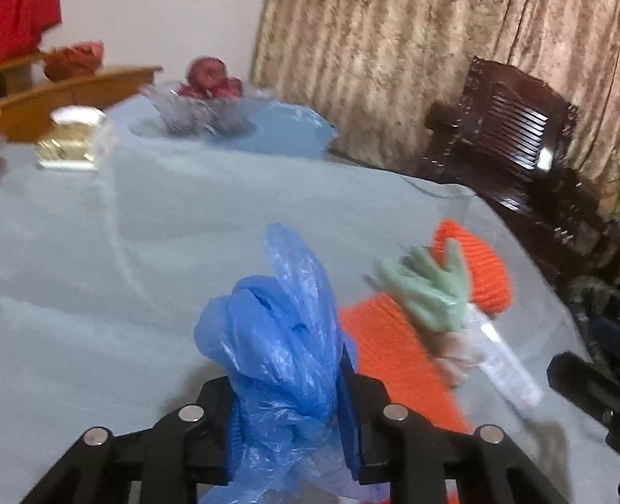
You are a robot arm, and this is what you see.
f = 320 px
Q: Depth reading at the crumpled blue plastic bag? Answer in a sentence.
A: The crumpled blue plastic bag sits about 9.1 centimeters away.
